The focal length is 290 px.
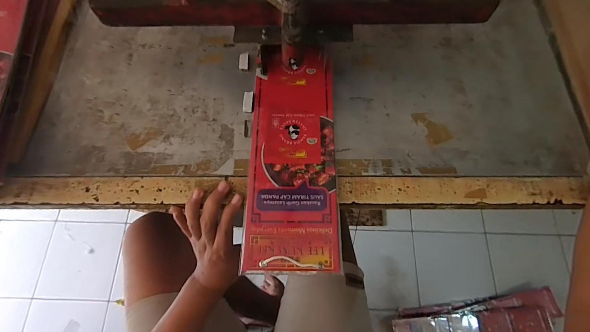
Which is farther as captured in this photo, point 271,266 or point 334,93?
point 334,93

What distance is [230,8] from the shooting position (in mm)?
350

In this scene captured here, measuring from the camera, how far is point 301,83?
401 millimetres

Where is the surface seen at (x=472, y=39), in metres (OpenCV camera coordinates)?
(0.262, -0.187, 0.429)

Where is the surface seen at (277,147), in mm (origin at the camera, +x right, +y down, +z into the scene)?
(-23, -23, 366)

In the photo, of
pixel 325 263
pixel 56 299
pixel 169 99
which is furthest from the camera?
pixel 56 299

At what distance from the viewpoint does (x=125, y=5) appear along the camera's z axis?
0.350m

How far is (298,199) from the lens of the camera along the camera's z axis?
0.342 metres

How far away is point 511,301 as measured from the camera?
43.51 inches

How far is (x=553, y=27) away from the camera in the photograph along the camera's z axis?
43.0 cm

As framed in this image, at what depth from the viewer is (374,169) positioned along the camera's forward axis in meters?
0.360

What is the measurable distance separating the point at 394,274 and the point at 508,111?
2.971 ft

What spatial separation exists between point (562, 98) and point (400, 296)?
946 millimetres

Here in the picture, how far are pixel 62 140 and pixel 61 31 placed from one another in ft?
0.609

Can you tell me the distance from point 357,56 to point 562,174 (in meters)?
0.300

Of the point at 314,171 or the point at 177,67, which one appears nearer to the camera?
the point at 314,171

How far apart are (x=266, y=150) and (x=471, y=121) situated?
0.271 metres

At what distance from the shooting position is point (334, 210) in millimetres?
335

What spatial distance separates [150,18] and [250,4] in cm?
12.7

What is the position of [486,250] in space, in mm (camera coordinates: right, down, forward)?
(797, 350, 1210)

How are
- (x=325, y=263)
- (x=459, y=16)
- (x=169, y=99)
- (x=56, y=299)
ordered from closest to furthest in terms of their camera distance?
(x=325, y=263), (x=459, y=16), (x=169, y=99), (x=56, y=299)

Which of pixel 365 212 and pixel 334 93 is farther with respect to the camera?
pixel 365 212

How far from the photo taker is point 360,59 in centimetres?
41.4
